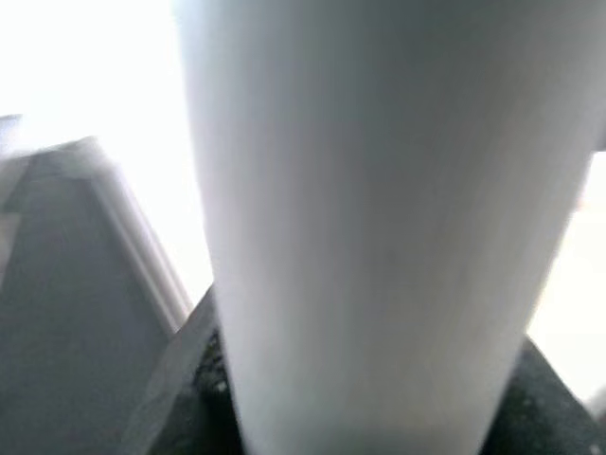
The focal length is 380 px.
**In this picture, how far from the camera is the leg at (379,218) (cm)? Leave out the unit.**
4.4

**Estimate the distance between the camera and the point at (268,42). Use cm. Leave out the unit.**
3.7

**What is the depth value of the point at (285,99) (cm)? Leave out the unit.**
3.9

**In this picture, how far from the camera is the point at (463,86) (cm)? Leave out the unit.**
3.7

